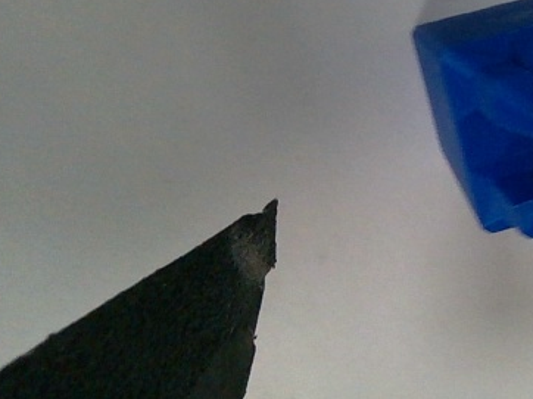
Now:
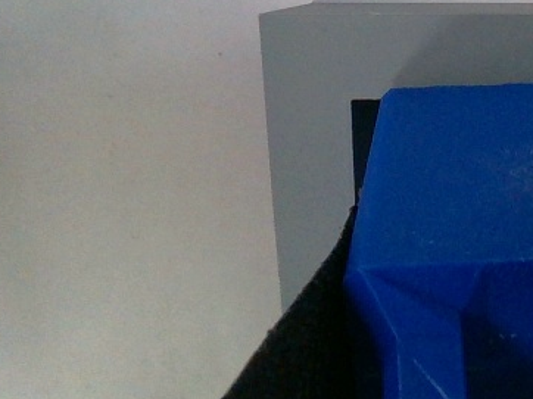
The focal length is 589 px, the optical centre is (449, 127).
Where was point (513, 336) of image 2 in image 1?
moved
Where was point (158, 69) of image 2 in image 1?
out of view
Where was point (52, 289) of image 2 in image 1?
out of view
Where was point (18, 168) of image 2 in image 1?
out of view
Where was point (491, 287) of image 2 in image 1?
moved
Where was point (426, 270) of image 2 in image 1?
moved
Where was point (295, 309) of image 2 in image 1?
on the gripper
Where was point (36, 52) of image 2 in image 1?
out of view
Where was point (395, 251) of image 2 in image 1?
on the gripper
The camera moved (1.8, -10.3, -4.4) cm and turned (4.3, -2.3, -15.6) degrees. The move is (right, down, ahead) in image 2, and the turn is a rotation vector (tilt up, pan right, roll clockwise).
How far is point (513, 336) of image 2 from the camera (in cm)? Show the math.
Match in image 1: it moved, so can't triangulate
Depth ≈ 6.8 cm
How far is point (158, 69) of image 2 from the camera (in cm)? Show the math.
Match in image 1: out of view, so can't triangulate
Depth ≈ 20.1 cm
